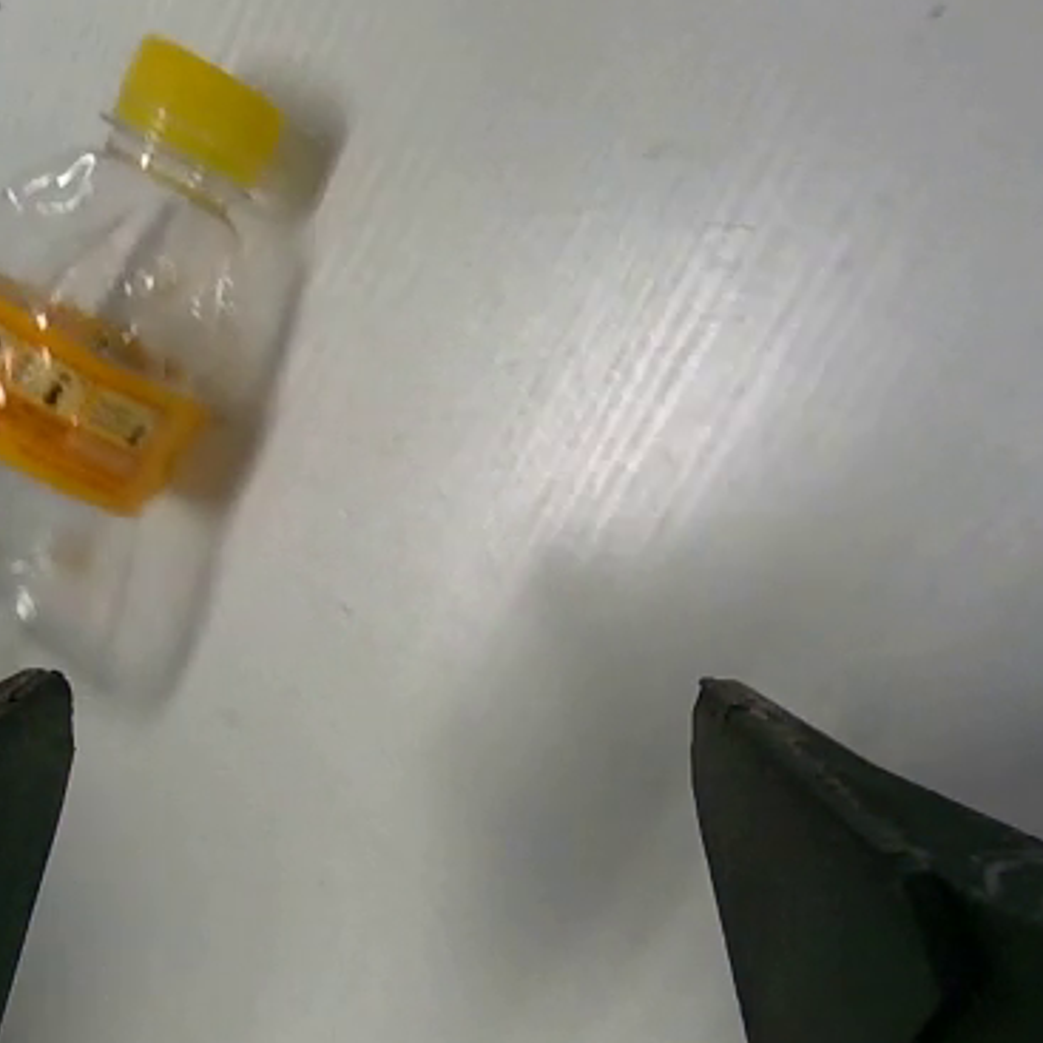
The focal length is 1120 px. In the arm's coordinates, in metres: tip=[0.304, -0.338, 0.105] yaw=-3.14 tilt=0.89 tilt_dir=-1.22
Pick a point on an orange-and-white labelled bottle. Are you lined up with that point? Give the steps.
Orange-and-white labelled bottle: at (92, 365)
Going straight down, the gripper lands at: (561, 630)
Gap right in the picture ≈ -0.080 m
Gap up in the picture ≈ 0.052 m
Picture right, in the arm's axes = (cos(yaw), sin(yaw)) = (cos(-3.14), sin(-3.14)) = (-1.000, -0.002)
Picture up, in the arm's axes = (-sin(yaw), cos(yaw)) = (0.002, -1.000)
Move = gap right * picture right + gap up * picture up = -0.080 * (-1.000, -0.002) + 0.052 * (0.002, -1.000) = (0.080, -0.052) m
Target = tip + move = (0.304, -0.338) + (0.080, -0.052) = (0.384, -0.390) m
Distance to move = sqrt(0.080^2 + (-0.052)^2) = 0.095 m
Lined up (within 0.02 m)? 0.095 >= 0.02, so no
